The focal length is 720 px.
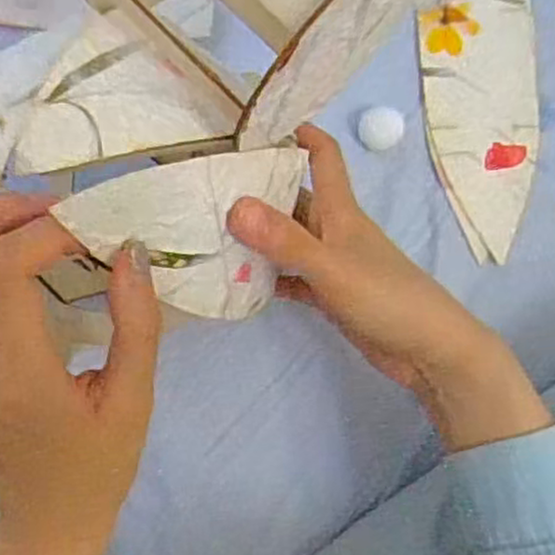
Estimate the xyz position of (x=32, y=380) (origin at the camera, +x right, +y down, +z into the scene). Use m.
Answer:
(-0.087, 0.036, 0.251)

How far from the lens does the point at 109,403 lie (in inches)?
10.65

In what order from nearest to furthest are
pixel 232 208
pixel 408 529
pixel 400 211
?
pixel 232 208
pixel 408 529
pixel 400 211

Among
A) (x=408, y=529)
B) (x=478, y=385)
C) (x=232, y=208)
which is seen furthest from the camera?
(x=408, y=529)

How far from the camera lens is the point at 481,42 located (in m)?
0.532

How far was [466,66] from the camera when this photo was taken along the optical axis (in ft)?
1.736

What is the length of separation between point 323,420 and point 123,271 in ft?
0.809

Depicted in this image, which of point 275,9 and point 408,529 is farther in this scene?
point 408,529

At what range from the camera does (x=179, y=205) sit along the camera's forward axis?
0.274 m

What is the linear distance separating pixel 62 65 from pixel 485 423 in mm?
241

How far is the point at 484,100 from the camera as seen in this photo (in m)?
0.526

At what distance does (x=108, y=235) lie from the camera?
10.08 inches

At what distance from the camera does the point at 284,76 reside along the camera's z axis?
0.253 metres

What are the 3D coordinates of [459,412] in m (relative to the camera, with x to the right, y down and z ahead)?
(0.085, 0.064, 0.344)

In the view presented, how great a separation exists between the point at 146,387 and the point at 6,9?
1.088ft

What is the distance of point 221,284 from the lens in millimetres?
319

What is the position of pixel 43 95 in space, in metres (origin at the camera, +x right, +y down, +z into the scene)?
(-0.086, -0.066, 0.263)

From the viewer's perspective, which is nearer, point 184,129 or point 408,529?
point 184,129

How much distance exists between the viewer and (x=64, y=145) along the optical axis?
0.855 feet

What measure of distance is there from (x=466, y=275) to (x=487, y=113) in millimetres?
117

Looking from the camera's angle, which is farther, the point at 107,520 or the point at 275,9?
the point at 107,520

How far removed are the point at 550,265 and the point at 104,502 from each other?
0.357m

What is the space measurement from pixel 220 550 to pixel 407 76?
0.347m
